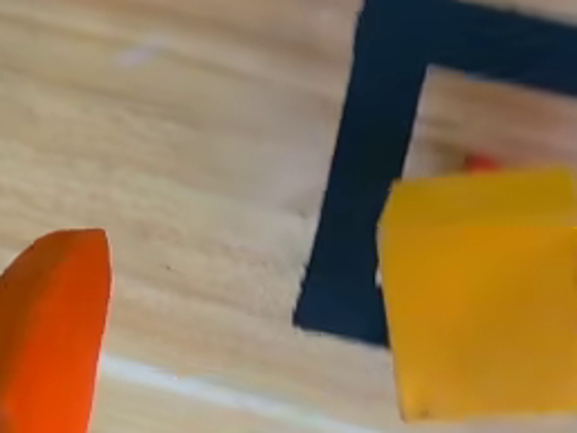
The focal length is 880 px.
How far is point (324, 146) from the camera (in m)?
0.244
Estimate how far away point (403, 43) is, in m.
0.232
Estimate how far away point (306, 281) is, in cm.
25.6
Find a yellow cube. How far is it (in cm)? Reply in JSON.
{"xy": [483, 247], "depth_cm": 16.1}
